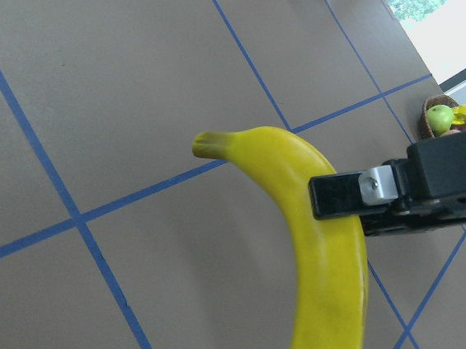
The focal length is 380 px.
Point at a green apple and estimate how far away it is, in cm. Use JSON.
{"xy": [440, 116], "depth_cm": 97.9}
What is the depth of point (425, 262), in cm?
77.8
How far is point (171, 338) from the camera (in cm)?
41.6
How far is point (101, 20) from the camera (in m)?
0.532
